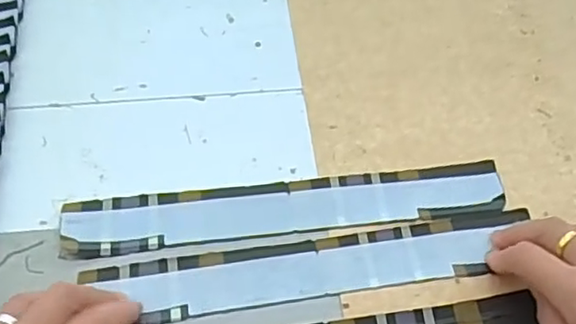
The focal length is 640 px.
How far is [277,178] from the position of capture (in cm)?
39.1

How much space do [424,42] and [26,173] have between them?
0.28m

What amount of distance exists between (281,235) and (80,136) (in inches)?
5.52

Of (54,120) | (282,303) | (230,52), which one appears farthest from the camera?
(230,52)

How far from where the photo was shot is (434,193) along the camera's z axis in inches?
15.37

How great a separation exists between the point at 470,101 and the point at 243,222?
0.18 m

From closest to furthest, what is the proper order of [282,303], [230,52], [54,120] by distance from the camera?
[282,303] < [54,120] < [230,52]

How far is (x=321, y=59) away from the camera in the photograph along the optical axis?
1.450 ft

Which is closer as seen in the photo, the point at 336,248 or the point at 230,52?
the point at 336,248

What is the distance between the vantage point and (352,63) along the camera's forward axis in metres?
0.44

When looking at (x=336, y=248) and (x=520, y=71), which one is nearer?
(x=336, y=248)

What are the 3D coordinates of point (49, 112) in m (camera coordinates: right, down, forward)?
(-0.150, -0.031, 0.401)

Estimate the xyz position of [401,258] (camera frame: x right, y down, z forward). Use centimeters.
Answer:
(6.5, 5.5, 36.4)

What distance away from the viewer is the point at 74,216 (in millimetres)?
366

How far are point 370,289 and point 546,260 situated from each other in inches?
3.69

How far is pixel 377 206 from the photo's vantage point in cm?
38.1

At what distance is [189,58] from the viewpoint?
17.23 inches

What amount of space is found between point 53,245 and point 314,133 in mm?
172

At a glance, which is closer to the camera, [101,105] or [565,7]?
[101,105]

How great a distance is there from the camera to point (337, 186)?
0.39 metres

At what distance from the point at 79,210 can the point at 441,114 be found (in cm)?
23.8

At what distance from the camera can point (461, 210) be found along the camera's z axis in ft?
1.26

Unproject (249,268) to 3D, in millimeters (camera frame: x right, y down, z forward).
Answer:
(-21, 59, 354)
